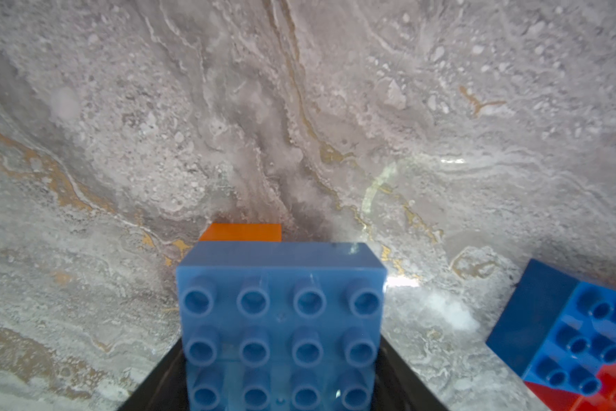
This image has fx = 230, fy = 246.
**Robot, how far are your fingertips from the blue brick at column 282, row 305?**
33 mm

